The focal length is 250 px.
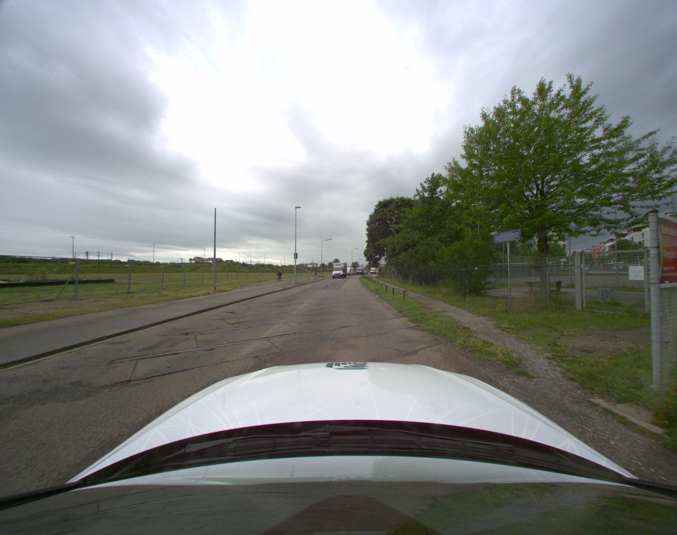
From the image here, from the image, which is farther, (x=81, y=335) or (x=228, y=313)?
(x=228, y=313)

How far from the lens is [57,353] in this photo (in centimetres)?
467

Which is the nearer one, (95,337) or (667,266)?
(667,266)

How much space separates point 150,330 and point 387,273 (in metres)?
28.7

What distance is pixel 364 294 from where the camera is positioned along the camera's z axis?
15891 millimetres

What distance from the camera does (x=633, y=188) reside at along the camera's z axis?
9.94m

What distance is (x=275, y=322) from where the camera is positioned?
296 inches

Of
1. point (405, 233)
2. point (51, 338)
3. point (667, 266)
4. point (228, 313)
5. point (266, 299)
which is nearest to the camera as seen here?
point (667, 266)

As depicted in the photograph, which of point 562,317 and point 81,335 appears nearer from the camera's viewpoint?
point 81,335

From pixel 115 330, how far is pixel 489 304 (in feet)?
39.6

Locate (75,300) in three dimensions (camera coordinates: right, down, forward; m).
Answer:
(-12.79, 1.62, 12.11)

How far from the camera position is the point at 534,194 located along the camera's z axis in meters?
10.4

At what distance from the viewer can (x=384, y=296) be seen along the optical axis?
44.4 feet

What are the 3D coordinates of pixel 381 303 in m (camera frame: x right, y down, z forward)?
(1.67, 1.65, 11.12)

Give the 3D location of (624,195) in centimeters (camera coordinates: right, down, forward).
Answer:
(949, -233, 854)

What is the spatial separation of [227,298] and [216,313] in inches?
179

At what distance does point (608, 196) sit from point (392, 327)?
8.89 m

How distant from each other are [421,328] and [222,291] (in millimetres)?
14790

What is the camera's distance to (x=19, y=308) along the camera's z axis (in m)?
9.80

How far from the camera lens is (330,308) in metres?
10.1

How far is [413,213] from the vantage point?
83.7 feet

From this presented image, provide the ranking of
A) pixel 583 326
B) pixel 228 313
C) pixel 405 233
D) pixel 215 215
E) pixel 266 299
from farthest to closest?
1. pixel 405 233
2. pixel 215 215
3. pixel 266 299
4. pixel 228 313
5. pixel 583 326

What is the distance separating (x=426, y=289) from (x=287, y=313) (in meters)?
10.3
